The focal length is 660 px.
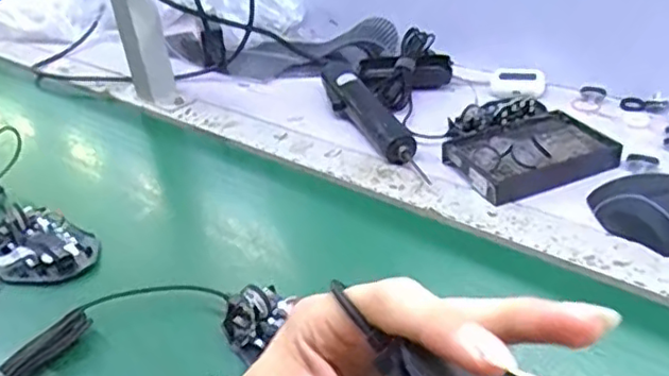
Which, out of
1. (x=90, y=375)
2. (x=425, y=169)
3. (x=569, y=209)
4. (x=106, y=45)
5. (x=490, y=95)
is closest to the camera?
(x=90, y=375)

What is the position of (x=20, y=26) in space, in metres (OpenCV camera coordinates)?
(-0.506, -0.261, 1.068)

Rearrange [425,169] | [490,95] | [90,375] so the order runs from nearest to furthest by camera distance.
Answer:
[90,375] → [425,169] → [490,95]

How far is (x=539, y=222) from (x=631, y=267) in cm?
8.1

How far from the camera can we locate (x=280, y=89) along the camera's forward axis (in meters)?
0.81

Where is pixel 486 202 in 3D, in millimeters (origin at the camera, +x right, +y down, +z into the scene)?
(132, 12, 575)

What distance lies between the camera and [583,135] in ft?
2.06

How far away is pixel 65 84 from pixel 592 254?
705mm

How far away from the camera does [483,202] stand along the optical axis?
0.58 m

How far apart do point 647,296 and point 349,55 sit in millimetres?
499

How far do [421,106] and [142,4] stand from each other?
337 mm

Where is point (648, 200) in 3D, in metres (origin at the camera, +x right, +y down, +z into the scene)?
(0.238, 0.009, 0.502)

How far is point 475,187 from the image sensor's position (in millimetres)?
584

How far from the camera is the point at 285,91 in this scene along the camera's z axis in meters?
0.81

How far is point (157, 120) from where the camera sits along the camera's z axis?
2.605 feet

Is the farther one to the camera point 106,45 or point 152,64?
point 106,45

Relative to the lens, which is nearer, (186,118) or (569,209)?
(569,209)

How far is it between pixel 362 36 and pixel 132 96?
30.1 centimetres

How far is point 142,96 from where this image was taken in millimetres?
818

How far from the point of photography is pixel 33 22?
1036 millimetres

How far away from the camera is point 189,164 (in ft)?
2.63

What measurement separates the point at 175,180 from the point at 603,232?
1.613 feet

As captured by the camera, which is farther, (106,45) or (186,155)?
(106,45)
